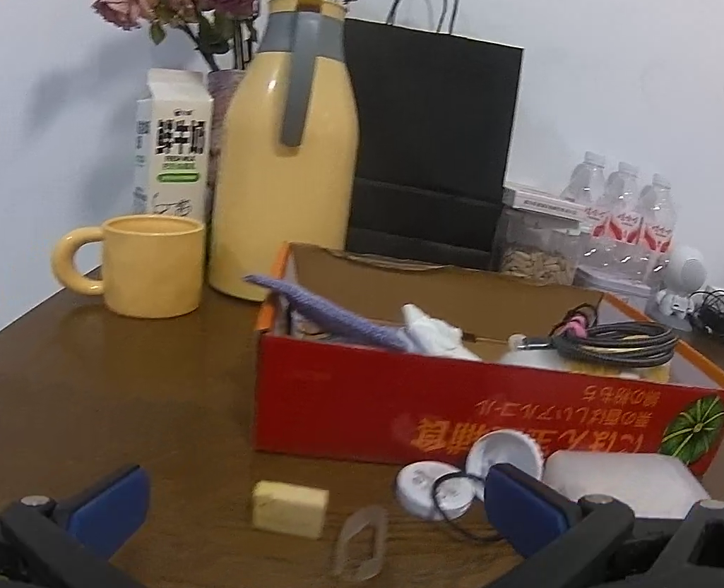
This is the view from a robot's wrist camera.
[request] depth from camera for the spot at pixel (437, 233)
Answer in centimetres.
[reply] 64.9 centimetres
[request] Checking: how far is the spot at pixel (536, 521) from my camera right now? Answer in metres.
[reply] 0.107 metres
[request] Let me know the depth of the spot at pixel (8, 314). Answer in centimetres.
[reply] 77.9 centimetres
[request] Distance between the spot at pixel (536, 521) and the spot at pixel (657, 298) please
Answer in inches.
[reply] 31.6 inches
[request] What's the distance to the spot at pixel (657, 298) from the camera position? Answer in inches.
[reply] 30.3 inches
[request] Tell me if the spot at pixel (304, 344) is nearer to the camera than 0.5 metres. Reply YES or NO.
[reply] YES
